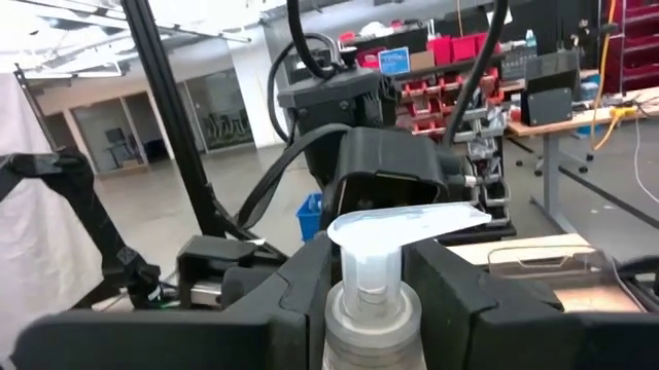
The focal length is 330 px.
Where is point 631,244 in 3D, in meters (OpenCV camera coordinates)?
(1.856, 0.353, 2.021)

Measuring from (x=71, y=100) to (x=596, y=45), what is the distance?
7.417 m

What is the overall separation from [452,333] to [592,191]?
11.420ft

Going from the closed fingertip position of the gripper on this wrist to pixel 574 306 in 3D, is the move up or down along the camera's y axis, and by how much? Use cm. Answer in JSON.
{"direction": "down", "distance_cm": 18.2}

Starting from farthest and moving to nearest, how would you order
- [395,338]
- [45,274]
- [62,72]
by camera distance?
1. [62,72]
2. [45,274]
3. [395,338]

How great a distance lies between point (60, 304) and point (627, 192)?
163.57 inches

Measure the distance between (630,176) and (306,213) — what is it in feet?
9.225

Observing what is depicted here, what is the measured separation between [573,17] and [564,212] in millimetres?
2858

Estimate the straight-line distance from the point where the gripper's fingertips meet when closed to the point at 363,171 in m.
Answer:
0.045

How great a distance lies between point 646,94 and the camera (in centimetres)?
199.8

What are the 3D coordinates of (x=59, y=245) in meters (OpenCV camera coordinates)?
(-1.762, 0.377, 2.118)

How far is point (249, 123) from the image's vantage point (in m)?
5.904

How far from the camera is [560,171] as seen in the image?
3.228 m

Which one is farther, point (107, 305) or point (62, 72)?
point (62, 72)

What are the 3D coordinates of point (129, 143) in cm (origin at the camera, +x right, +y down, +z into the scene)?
(-346.2, -75.0, 562.8)

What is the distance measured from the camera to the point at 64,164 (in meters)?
0.635

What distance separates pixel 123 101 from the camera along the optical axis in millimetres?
5441

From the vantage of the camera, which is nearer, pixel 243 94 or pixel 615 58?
pixel 615 58

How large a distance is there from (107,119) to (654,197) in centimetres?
695.8

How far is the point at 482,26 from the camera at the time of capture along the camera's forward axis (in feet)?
14.468

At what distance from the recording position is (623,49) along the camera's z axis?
153.71 inches

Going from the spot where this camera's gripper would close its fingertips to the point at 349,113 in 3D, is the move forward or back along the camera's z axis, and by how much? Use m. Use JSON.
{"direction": "forward", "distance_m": 0.096}

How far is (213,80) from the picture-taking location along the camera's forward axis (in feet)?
18.711

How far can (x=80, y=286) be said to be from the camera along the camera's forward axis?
7.339 feet

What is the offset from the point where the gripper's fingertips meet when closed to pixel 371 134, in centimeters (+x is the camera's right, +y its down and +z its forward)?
(0.9, -4.5, 5.4)

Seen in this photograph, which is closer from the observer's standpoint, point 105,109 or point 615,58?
point 615,58

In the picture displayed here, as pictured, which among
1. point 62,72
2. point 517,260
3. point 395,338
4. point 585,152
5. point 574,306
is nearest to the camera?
point 395,338
